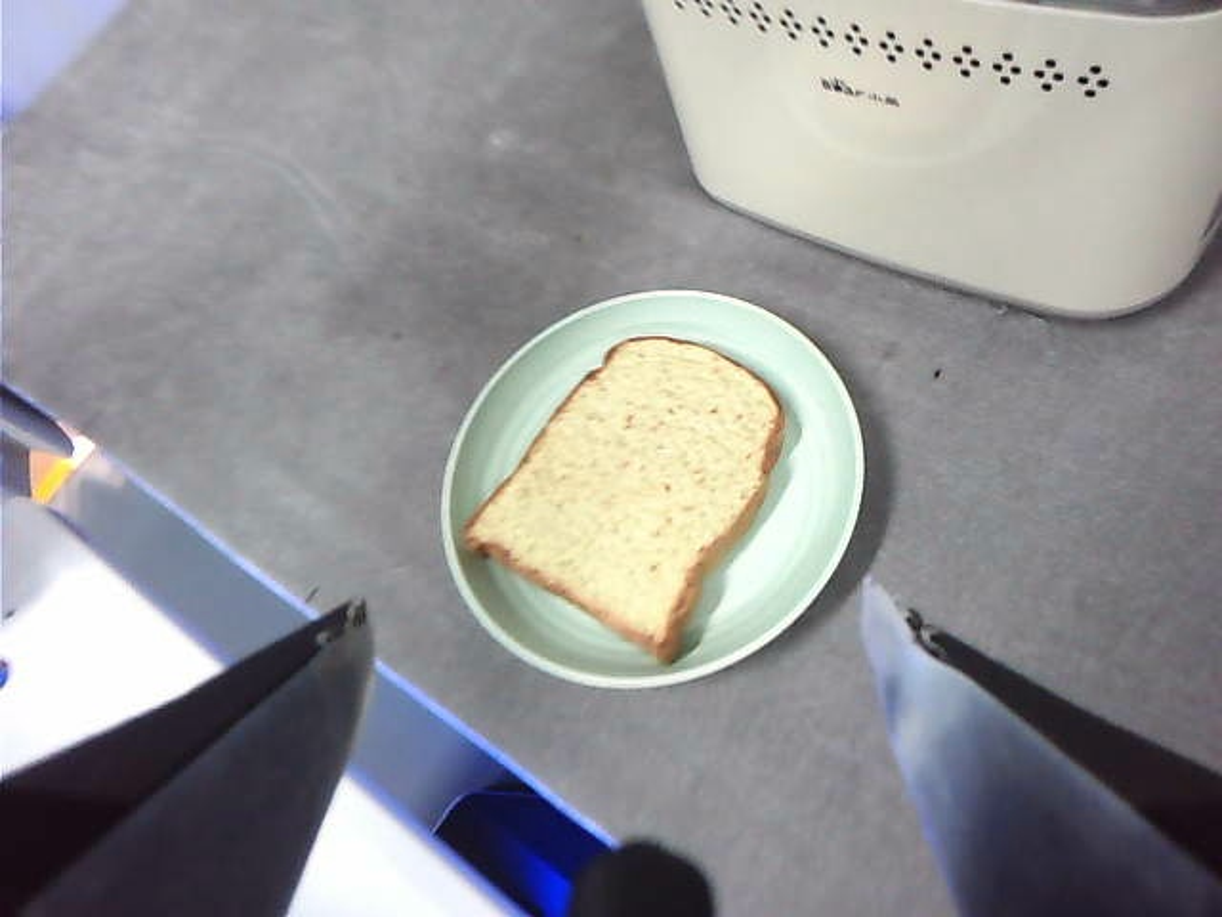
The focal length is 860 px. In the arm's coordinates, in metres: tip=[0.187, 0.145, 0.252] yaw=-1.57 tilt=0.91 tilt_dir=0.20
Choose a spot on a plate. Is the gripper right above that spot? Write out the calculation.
Plate: pixel (812, 497)
Going straight down, the gripper lands at: (770, 818)
Offset right in the picture ~ 0.030 m
Offset up in the picture ~ 0.132 m
Picture right, in the arm's axes = (cos(yaw), sin(yaw)) = (cos(-1.57), sin(-1.57)) = (0.001, -1.000)
Picture up, in the arm's axes = (-sin(yaw), cos(yaw)) = (1.000, 0.001)
Move = offset right * picture right + offset up * picture up = 0.030 * (0.001, -1.000) + 0.132 * (1.000, 0.001) = (0.132, -0.030) m
Goal = tip + move = (0.187, 0.145) + (0.132, -0.030) = (0.319, 0.115) m
Distance to move = sqrt(0.132**2 + (-0.030)**2) = 0.135 m
Lined up (within 0.02 m)? 0.135 >= 0.02, so no
